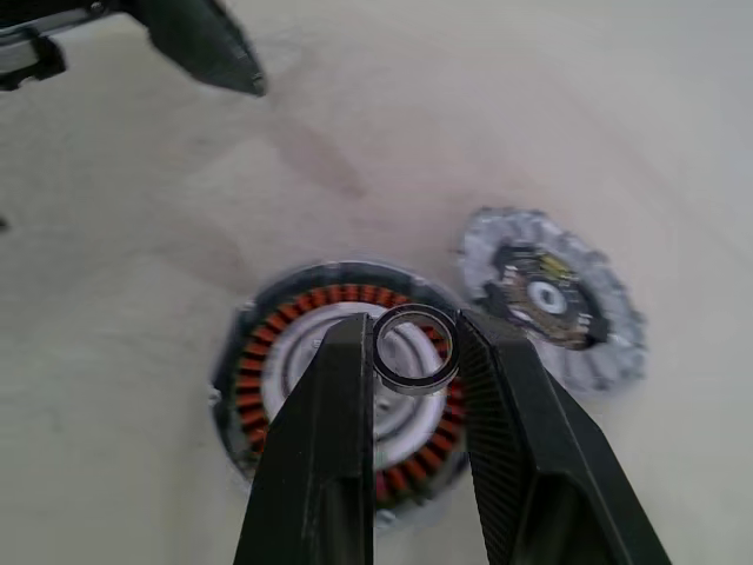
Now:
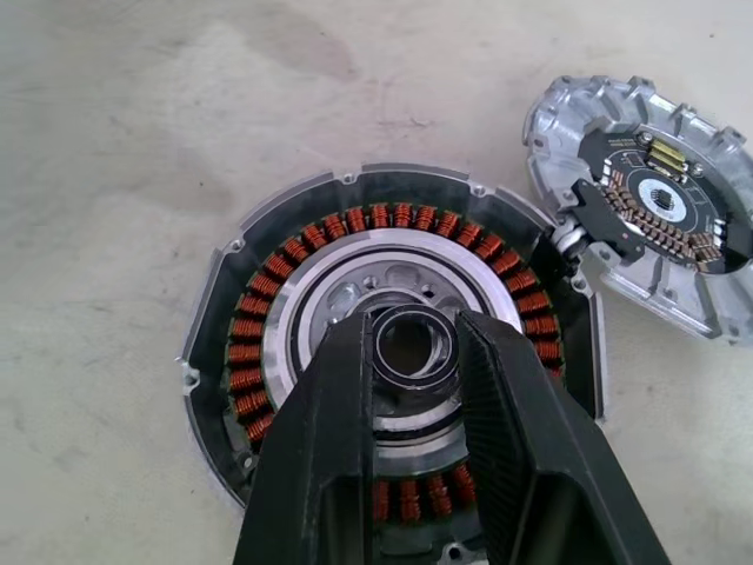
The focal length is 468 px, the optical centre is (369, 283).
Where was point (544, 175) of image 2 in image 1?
[464, 276]
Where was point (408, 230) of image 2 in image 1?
[370, 304]
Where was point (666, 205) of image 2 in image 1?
[548, 301]
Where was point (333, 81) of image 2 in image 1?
[323, 192]
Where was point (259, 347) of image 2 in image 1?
[259, 378]
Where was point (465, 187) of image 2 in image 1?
[410, 278]
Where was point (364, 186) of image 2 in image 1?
[341, 271]
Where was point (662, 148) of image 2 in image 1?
[550, 261]
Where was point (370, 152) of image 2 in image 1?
[346, 248]
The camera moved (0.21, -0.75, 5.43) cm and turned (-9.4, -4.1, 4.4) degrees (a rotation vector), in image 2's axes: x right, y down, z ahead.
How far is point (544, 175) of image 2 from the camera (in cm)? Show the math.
Same point in image 1: (464, 276)
Lens distortion: small
Corrected for the turn = (464, 276) rotated by (9.4, 4.1, -4.4) degrees = (498, 189)
Disparity in x = 498 − 544 = -46 px
Pixels from centre = 498 − 369 = 129 px
Depth = (focal length × move right − pixels from centre × move ahead) ÷ disparity = (468 × 0.21 − 129 × 5.43) ÷ (-46) = (98.28 − 700.47) ÷ (-46) = -602.19 ÷ (-46) = 13.1 cm
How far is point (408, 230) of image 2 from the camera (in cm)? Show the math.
Same point in image 1: (370, 304)
Lens distortion: small
Corrected for the turn = (370, 304) rotated by (9.4, 4.1, -4.4) degrees = (402, 225)
Disparity in x = 402 − 408 = -6 px, too small to triangulate
Estimated depth ≈ 12.6 cm
